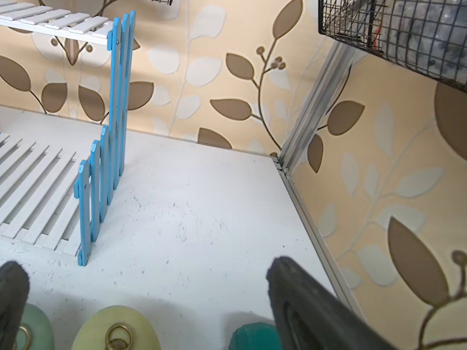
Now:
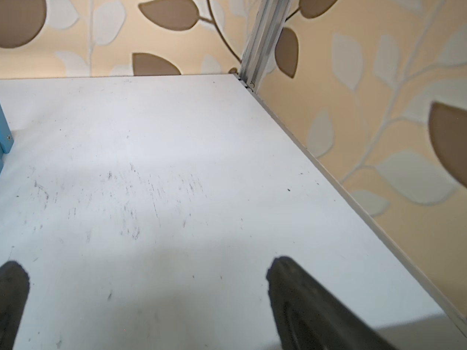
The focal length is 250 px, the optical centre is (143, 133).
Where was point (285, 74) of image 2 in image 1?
[312, 168]
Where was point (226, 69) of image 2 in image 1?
[268, 152]
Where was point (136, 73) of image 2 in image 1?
[199, 141]
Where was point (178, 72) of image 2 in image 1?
[230, 147]
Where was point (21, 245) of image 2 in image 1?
[127, 225]
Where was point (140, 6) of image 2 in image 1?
[211, 101]
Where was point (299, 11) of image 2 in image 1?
[327, 127]
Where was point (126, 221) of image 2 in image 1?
[180, 231]
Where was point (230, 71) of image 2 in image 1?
[271, 154]
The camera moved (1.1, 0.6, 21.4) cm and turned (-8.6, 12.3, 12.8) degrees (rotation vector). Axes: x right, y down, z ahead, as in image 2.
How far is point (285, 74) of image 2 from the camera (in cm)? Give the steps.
In image 1: (312, 168)
Lens distortion: small
Without the rotation = (312, 168) rotated by (8.6, -12.3, -12.8) degrees = (242, 100)
Shift in x = 242 - 285 = -43 px
Pixels from centre = 242 - 143 = 99 px
Depth = (focal length * move right - pixels from centre * move ahead) / shift = (250 * 1.1 - 99 * 21.4) / (-43) = (275 - 2118.6) / (-43) = -1843.6 / (-43) = 42.9 cm
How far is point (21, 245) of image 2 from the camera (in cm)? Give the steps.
In image 1: (127, 225)
Lens distortion: small, but non-square pixels can throw off triangulation
Depth ~ 21.0 cm
